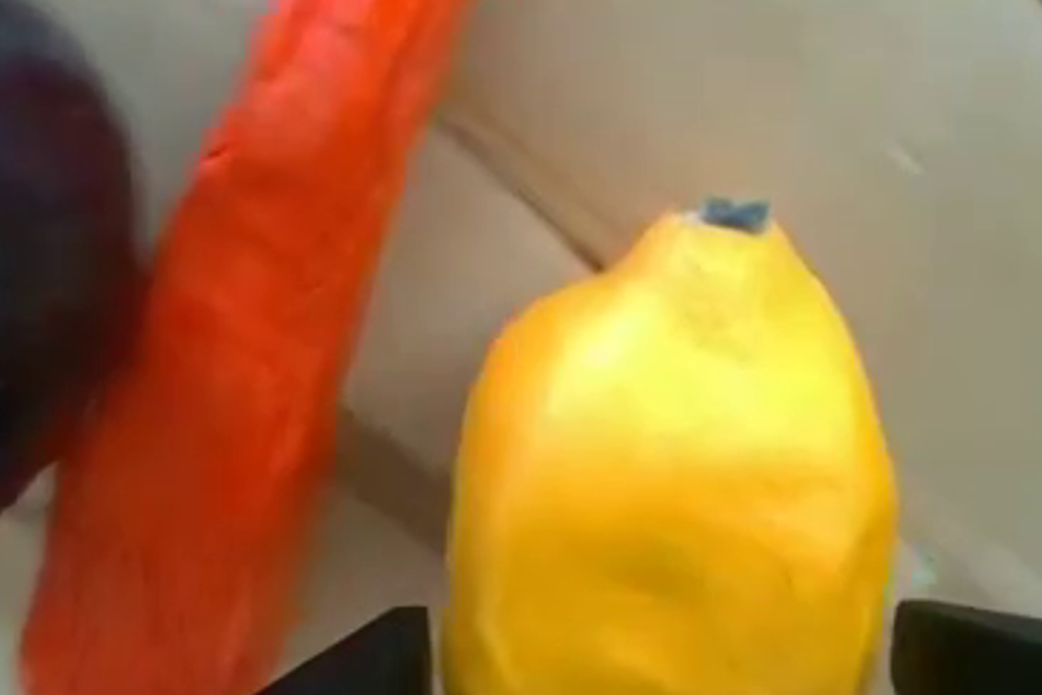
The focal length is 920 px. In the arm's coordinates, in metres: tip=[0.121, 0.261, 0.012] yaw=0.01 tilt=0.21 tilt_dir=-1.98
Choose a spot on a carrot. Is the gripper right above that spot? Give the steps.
Carrot: at (200, 454)
Spot straight below the gripper: (667, 639)
Offset right in the image ≈ -0.053 m
Offset up in the image ≈ 0.024 m
Image right, in the arm's axes = (cos(yaw), sin(yaw)) = (cos(0.01), sin(0.01)) = (1.000, 0.010)
Image up, in the arm's axes = (-sin(yaw), cos(yaw)) = (-0.010, 1.000)
Move = offset right × image right + offset up × image up = -0.053 × (1.000, 0.010) + 0.024 × (-0.010, 1.000) = (-0.053, 0.023) m
Goal = tip + move = (0.121, 0.261) + (-0.053, 0.023) = (0.068, 0.284) m
Length of the move = √((-0.053)² + 0.023²) = 0.058 m
Lined up (within 0.02 m)? 0.058 ≥ 0.02, so no
